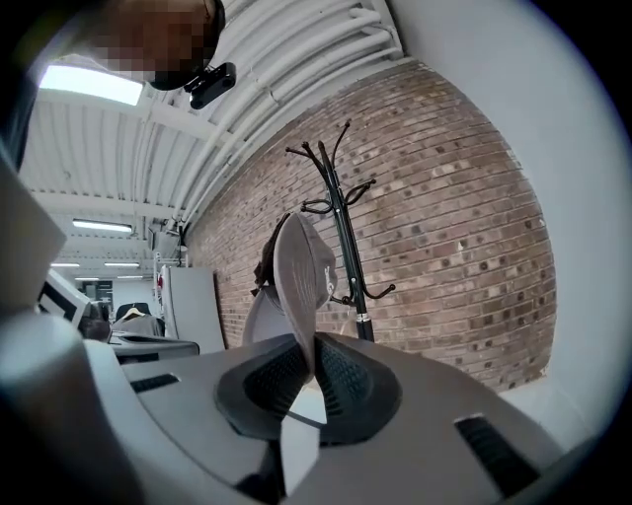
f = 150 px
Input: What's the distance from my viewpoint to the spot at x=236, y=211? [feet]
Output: Estimated at 4.8 ft.
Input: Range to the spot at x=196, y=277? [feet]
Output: I'd say 4.7 ft.
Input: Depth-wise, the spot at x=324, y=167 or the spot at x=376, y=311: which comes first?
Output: the spot at x=324, y=167
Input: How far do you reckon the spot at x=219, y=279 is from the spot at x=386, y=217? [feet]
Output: Close to 6.0 ft.
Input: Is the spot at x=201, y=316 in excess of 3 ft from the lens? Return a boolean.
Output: true
